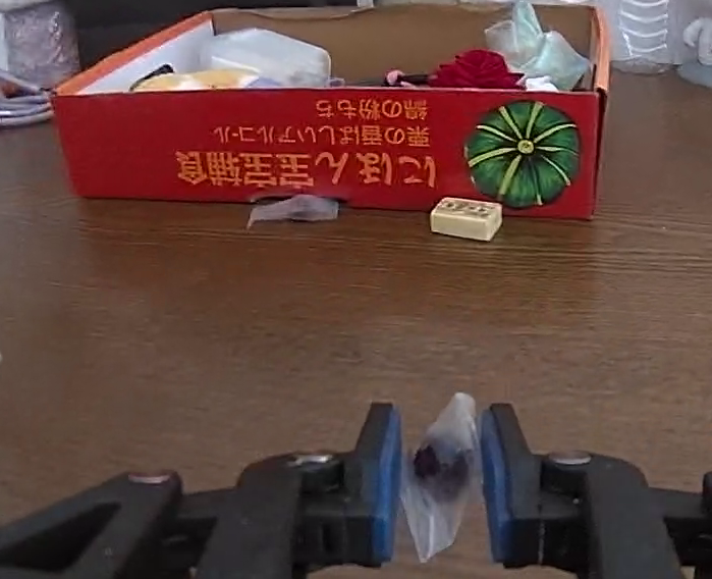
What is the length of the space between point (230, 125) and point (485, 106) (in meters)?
0.141

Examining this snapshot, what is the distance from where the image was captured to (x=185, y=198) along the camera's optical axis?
0.447 metres

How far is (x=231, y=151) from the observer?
41.8cm

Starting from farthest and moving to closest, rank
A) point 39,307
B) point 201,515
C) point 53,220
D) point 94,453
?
1. point 53,220
2. point 39,307
3. point 94,453
4. point 201,515

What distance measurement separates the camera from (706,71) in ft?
1.882

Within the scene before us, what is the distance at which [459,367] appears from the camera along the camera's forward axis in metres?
0.292

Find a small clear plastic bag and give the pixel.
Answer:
[443,468]

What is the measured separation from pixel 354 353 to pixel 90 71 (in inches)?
11.71

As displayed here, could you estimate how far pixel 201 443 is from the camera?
0.269m

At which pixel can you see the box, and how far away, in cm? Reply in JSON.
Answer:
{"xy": [326, 162], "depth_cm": 40.5}

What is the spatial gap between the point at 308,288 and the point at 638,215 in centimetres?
18.0

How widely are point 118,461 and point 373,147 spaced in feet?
0.690

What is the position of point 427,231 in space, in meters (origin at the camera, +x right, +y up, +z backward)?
(0.036, 0.029, -0.388)

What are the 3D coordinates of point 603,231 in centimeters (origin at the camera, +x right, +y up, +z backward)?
(12.6, 2.9, -37.1)

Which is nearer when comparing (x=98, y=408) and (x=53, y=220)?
(x=98, y=408)

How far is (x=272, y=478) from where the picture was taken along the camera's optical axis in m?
0.093

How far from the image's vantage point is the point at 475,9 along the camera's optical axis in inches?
21.53

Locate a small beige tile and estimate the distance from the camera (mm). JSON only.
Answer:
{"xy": [466, 218], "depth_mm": 373}

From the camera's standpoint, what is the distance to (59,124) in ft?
1.456

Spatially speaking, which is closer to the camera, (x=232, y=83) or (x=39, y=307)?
(x=39, y=307)
